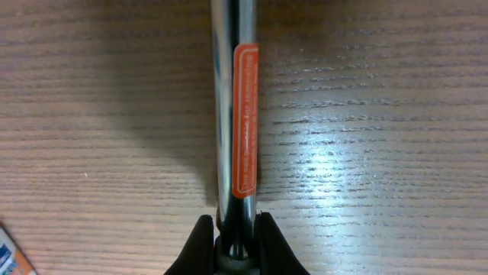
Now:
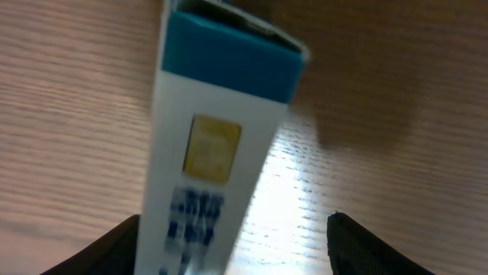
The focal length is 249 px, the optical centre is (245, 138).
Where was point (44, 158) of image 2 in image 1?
out of view
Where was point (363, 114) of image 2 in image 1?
[70, 136]
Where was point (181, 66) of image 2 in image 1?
moved
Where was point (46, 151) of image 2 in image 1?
out of view
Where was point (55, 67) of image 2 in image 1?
out of view
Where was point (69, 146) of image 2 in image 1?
out of view
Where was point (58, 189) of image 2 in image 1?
out of view
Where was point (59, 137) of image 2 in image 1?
out of view
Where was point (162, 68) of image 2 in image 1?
moved
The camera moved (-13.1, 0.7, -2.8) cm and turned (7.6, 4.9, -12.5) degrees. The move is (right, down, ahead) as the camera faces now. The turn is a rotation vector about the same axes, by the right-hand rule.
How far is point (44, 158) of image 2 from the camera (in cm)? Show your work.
Same point in image 1: out of view, so can't triangulate
Depth ≈ 14.2 cm
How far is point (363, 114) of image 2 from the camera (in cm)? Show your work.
Same point in image 1: (70, 136)
Lens distortion: small
With the camera's turn undone = (70, 136) rotated by (-7.6, -4.9, 12.5) degrees = (38, 127)
Disparity in x = 38 - 363 = -325 px
Pixels from centre = 38 - 245 = -207 px
Depth = (focal length · move right - pixels from centre · move ahead) / disparity = (249 · (-13.1) - (-207) · (-2.8)) / (-325) = (-3261.9 - 579.6) / (-325) = -3841.5 / (-325) = 11.8 cm
